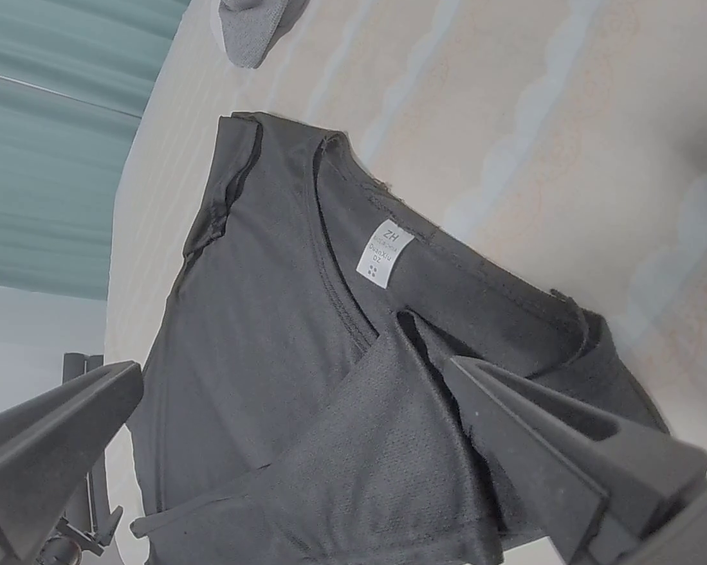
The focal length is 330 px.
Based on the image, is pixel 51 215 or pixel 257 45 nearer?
pixel 257 45

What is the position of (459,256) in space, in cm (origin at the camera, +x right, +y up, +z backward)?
(4.7, 1.0, -14.8)

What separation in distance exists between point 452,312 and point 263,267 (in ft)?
0.506

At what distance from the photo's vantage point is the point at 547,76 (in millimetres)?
118

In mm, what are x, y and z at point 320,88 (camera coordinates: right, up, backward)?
(-21, 146, -224)

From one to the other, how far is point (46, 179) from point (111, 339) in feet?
4.251

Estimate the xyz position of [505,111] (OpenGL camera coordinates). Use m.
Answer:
(0.072, 0.072, -0.133)

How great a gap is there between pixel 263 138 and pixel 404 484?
0.270 metres

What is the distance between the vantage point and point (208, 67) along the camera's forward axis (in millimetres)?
441

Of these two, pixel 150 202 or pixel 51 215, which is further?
pixel 51 215

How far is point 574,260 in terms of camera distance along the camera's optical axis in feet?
0.384

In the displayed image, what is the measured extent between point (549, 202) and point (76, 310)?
9.290 ft

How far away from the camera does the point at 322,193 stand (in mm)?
203

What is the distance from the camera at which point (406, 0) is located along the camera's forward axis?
0.166m

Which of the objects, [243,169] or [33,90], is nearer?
[243,169]

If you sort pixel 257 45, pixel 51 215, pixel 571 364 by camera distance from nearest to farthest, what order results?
pixel 571 364 → pixel 257 45 → pixel 51 215

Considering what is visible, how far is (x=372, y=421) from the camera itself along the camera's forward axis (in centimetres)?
15.7

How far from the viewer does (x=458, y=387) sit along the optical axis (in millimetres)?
101

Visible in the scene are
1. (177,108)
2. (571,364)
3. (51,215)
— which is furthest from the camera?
(51,215)

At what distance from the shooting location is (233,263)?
0.289 m

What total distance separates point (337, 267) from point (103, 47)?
5.380 feet

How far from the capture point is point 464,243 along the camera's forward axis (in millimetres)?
149

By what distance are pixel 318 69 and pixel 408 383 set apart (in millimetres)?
229
